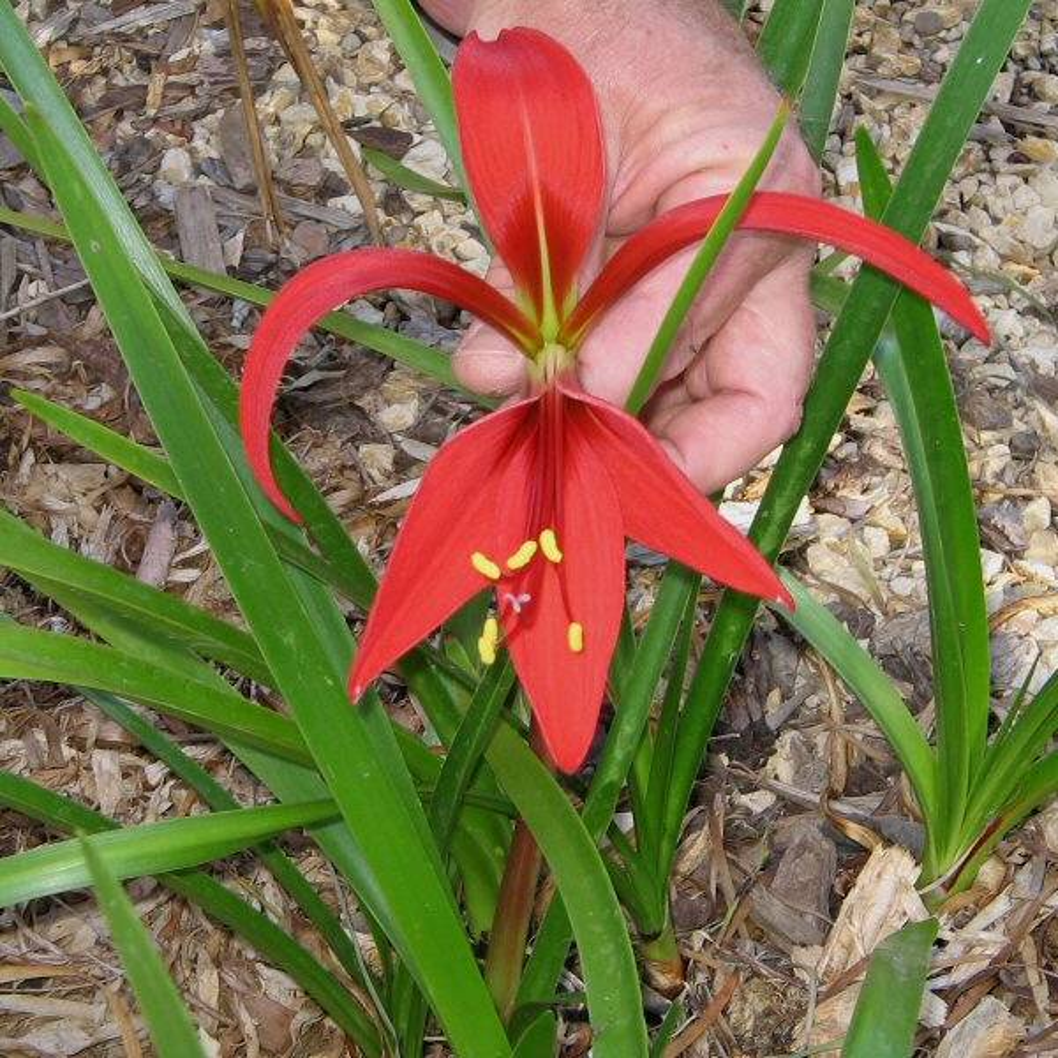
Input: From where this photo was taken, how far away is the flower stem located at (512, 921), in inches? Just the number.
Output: 22.2
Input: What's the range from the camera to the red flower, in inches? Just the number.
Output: 19.0
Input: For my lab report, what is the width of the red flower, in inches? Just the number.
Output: 5.6
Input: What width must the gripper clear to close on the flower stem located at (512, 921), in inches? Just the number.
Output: 0.3
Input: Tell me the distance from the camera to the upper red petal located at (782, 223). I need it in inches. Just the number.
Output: 17.9
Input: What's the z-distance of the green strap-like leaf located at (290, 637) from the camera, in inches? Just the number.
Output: 18.6
